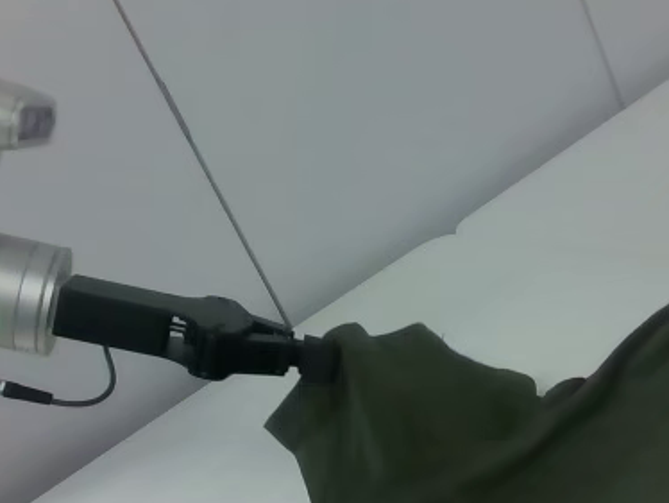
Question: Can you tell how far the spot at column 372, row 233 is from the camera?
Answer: ~0.965 meters

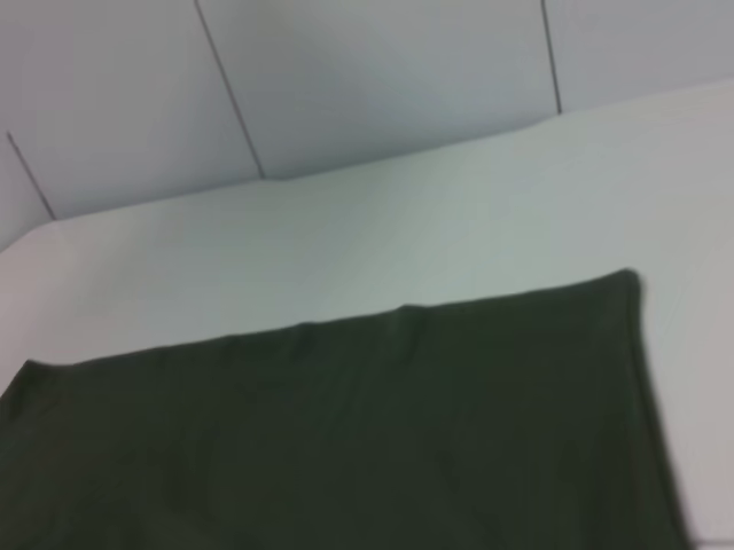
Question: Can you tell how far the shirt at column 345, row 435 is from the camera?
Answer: ~0.438 meters

